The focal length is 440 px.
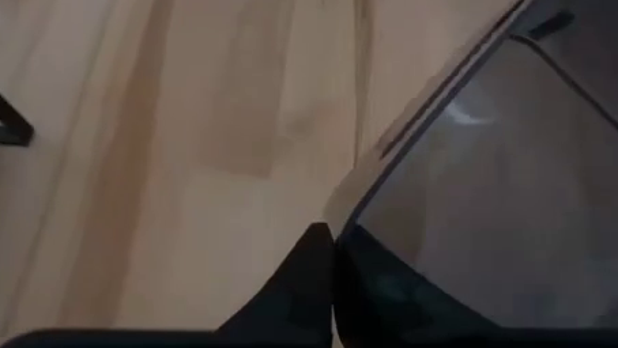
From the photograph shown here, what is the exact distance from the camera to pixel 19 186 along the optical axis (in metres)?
0.233

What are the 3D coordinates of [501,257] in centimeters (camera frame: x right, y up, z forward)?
(10.4, -4.5, 24.0)

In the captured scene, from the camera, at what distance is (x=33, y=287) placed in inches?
8.39

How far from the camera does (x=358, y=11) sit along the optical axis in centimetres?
30.5

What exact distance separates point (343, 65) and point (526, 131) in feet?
0.382

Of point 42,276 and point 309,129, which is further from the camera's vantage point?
point 309,129

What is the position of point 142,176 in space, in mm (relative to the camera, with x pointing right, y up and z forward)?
(-93, -1, 242)

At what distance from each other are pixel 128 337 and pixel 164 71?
261 millimetres

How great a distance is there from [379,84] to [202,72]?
0.112 metres

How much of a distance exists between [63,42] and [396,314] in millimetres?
288

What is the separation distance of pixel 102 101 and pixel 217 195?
93mm

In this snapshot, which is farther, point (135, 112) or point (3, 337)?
point (135, 112)

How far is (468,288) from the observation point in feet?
0.762

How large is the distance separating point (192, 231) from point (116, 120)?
8.4 centimetres

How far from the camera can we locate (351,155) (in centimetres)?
25.9

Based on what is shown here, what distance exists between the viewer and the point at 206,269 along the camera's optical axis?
22.5 centimetres

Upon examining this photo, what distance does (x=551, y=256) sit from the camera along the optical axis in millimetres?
245

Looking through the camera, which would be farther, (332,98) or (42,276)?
(332,98)

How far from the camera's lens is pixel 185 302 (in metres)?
0.217

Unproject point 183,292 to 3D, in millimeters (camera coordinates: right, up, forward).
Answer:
(-63, -60, 219)

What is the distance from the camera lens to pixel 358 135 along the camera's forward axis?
0.265 metres
